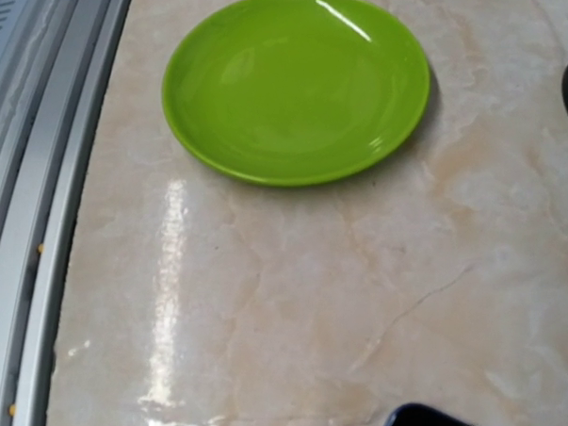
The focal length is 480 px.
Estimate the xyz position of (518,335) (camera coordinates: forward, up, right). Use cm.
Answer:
(20.2, -5.6, 10.7)

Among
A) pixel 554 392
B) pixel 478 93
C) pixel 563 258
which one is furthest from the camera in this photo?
pixel 478 93

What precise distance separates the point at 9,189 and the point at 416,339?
241 millimetres

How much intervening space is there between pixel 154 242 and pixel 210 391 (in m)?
0.081

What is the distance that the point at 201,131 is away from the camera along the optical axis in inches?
10.23

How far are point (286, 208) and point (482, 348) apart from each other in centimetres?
11.5

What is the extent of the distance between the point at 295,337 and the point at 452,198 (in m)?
0.106

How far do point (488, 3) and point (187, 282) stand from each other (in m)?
0.274

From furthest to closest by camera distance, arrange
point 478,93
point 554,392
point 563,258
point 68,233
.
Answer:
1. point 478,93
2. point 68,233
3. point 563,258
4. point 554,392

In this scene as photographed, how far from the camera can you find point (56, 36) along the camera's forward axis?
12.83 inches

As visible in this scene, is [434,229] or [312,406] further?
[434,229]

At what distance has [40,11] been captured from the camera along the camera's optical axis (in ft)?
1.121

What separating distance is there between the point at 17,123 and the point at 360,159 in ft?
0.721

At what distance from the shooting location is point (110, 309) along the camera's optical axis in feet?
0.737

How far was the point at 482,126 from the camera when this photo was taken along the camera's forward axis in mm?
258

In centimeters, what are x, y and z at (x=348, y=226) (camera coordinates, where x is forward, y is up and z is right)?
(23.5, -0.7, 3.1)

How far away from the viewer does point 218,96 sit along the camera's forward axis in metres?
0.276

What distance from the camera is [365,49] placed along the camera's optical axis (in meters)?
0.283

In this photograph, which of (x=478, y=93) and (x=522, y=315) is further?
(x=478, y=93)

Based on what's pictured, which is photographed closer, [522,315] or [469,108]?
[522,315]

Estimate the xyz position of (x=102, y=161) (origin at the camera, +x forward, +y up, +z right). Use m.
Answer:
(0.267, 0.030, -0.105)

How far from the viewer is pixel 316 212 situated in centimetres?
24.0

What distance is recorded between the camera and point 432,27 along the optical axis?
0.977ft
